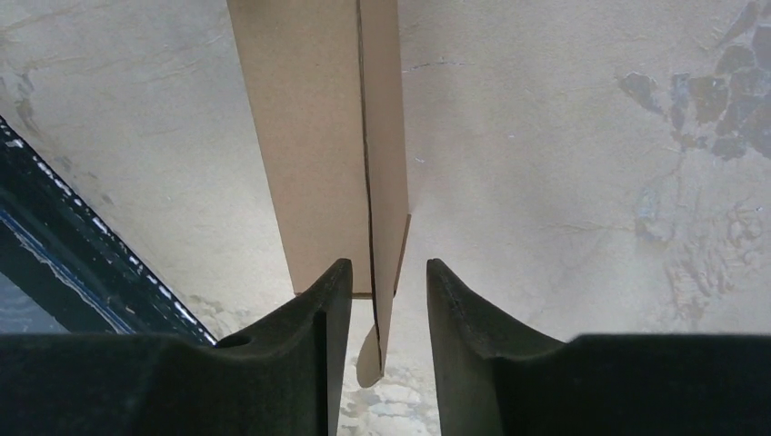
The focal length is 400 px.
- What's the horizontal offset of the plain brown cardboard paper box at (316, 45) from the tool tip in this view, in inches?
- Left by 1.0 in.
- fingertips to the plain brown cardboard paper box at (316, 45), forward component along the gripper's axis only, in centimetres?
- 5.9 cm.
